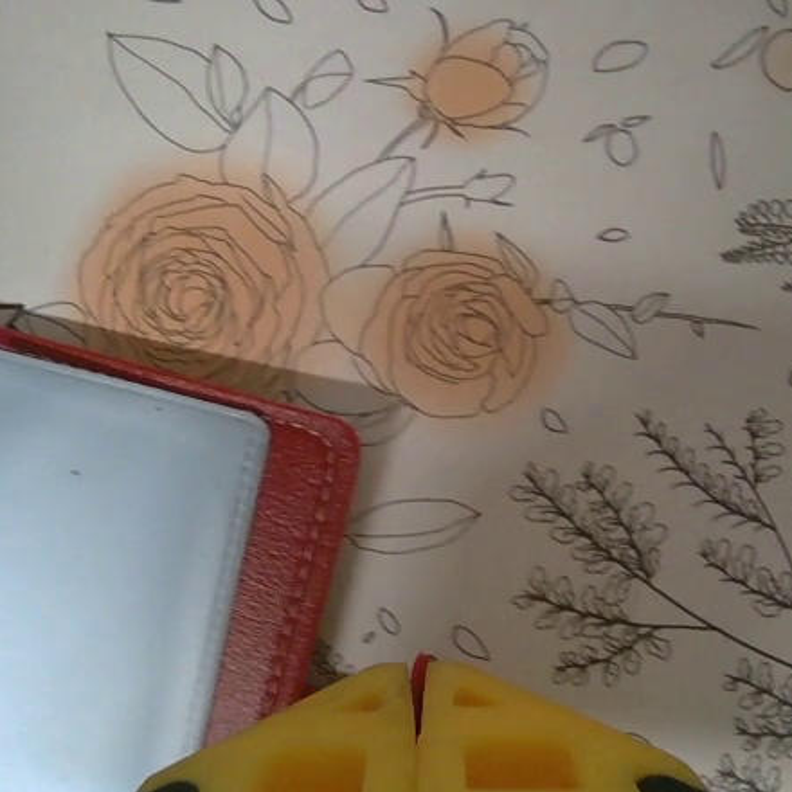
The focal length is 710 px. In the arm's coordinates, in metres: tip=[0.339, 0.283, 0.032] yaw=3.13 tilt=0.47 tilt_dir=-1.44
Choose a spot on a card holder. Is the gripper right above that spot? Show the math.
Card holder: at (297, 540)
Spot straight below the gripper: (422, 661)
Offset right in the image ≈ -0.018 m
Offset up in the image ≈ 0.020 m
Image right, in the arm's axes = (cos(yaw), sin(yaw)) = (cos(3.13), sin(3.13)) = (-1.000, 0.012)
Image up, in the arm's axes = (-sin(yaw), cos(yaw)) = (-0.012, -1.000)
Move = offset right × image right + offset up × image up = -0.018 × (-1.000, 0.012) + 0.020 × (-0.012, -1.000) = (0.018, -0.020) m
New position = tip + move = (0.339, 0.283) + (0.018, -0.020) = (0.357, 0.263) m
Distance to move = √(0.018² + (-0.020)²) = 0.027 m
Lined up (within 0.02 m)? 0.027 ≥ 0.02, so no
